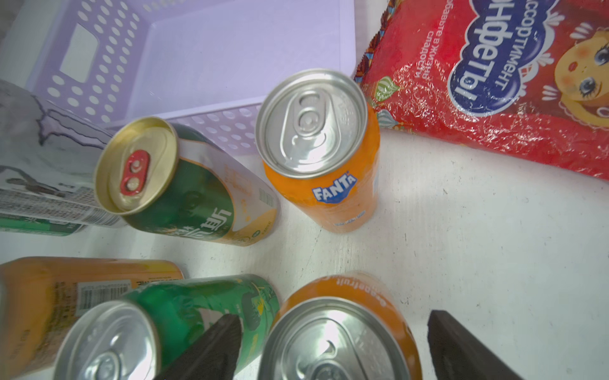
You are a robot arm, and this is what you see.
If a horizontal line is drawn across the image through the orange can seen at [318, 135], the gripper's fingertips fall below it.
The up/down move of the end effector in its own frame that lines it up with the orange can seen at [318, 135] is 0.068 m up.
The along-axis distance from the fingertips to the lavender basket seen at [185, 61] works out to 0.283 m.
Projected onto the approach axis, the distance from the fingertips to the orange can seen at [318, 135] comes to 0.040 m.
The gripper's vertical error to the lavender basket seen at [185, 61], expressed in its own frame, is 0.117 m up.
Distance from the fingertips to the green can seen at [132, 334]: 0.082 m.
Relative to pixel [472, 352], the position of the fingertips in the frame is higher.
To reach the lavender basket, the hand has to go left.
